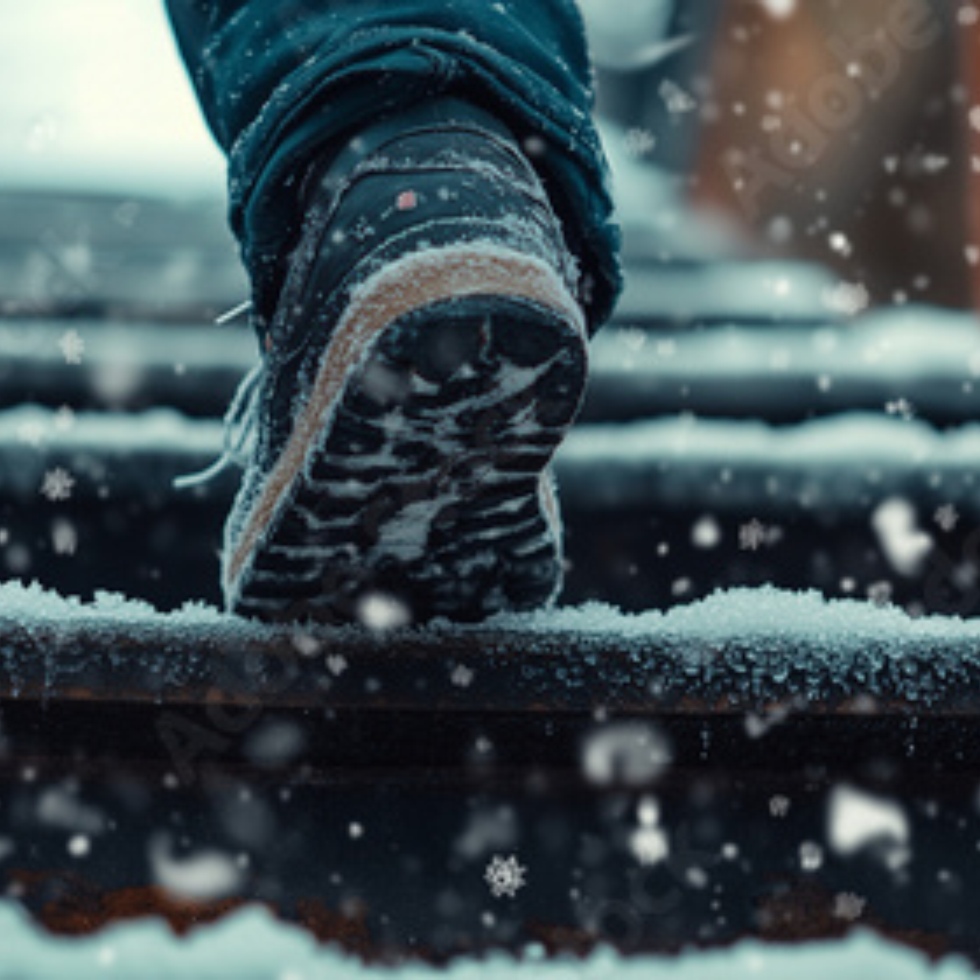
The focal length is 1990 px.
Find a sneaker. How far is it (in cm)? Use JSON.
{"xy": [411, 386], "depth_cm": 58.4}
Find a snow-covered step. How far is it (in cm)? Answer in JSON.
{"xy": [106, 281], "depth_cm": 132.9}
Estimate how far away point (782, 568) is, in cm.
79.4
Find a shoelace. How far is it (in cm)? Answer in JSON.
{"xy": [232, 432], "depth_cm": 76.9}
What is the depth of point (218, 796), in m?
0.647
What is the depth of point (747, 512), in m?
0.791
